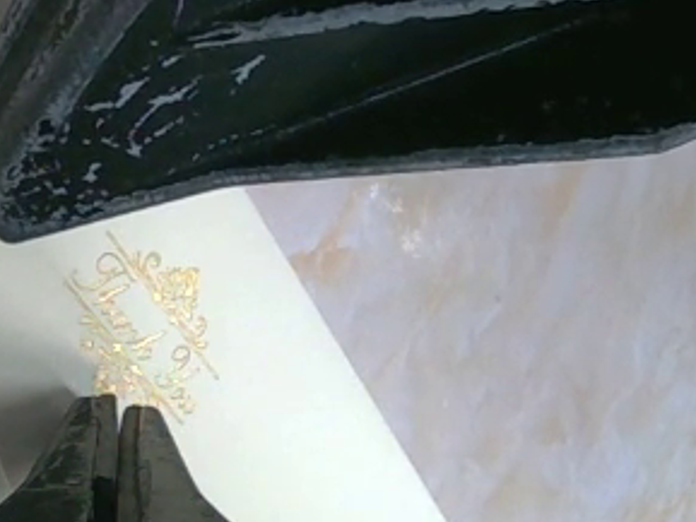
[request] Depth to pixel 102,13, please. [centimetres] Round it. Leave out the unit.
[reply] 9
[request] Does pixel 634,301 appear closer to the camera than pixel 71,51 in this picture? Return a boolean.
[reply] false
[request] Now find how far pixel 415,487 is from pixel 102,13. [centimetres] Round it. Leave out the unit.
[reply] 16
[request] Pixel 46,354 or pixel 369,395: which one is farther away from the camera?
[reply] pixel 369,395
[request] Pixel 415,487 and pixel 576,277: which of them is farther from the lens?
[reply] pixel 576,277
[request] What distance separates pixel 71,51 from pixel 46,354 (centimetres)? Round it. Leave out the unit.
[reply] 6
